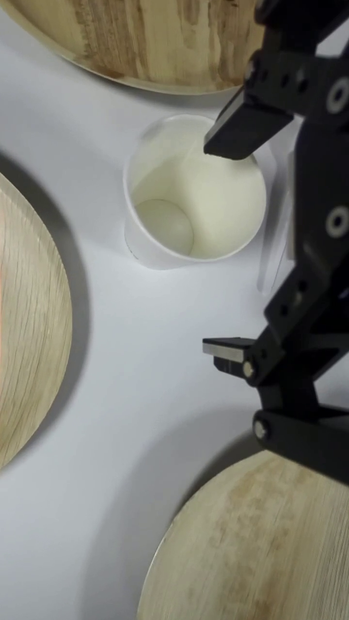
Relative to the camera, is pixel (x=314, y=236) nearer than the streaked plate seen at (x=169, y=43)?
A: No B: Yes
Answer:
B
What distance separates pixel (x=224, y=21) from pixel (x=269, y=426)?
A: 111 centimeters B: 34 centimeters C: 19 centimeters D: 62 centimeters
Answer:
B
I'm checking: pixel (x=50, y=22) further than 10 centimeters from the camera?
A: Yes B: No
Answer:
A
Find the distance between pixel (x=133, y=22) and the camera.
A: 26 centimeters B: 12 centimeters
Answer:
A
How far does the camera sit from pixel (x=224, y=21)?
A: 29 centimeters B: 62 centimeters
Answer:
A
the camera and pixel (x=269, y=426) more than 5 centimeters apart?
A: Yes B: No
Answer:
A
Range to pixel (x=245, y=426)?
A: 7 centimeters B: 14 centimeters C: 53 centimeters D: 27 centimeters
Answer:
D
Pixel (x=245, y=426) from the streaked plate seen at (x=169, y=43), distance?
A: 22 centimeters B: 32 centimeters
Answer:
B
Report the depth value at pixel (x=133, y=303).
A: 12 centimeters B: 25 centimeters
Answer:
B
